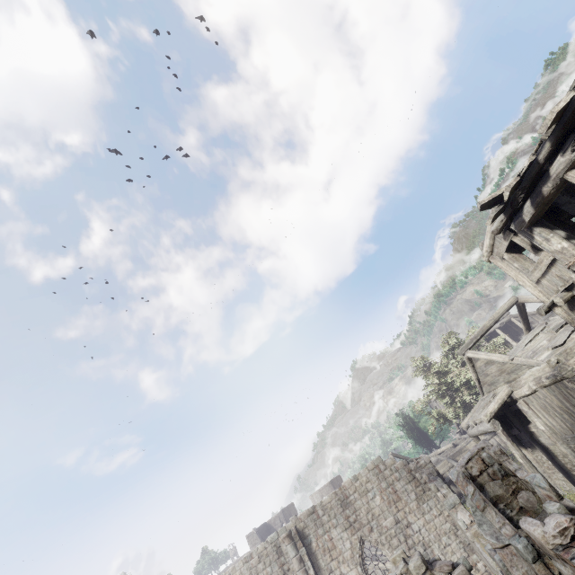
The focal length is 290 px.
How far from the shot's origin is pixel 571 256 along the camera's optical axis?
26.6ft

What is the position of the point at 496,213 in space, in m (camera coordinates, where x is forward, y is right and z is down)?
(8.41, 6.11, -2.17)

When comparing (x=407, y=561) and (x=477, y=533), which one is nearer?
(x=407, y=561)

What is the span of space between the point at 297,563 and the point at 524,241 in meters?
21.2

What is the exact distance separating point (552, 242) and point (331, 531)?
20.1m

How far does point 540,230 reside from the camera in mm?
8625

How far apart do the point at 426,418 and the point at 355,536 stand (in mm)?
32551

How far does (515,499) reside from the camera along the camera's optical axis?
628 centimetres

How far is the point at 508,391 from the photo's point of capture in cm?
1588

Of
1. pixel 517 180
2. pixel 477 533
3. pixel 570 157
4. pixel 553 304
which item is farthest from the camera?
pixel 477 533

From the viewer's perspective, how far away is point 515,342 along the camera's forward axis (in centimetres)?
3259

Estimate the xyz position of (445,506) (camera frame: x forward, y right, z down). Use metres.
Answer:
(16.16, 8.86, 12.29)

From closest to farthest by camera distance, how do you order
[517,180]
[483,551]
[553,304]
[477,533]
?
[517,180], [553,304], [483,551], [477,533]

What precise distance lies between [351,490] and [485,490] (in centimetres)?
1513

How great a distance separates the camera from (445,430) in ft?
141

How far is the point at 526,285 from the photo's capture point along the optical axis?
402 inches

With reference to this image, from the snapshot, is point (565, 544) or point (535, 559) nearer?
point (565, 544)

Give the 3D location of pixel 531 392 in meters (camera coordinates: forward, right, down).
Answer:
(14.16, 12.01, 5.15)

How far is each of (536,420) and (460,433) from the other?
26825 millimetres

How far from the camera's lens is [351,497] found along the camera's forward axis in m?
18.8

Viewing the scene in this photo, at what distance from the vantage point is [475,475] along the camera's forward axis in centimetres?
682

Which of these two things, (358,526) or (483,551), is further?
(358,526)

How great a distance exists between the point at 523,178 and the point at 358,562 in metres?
21.6
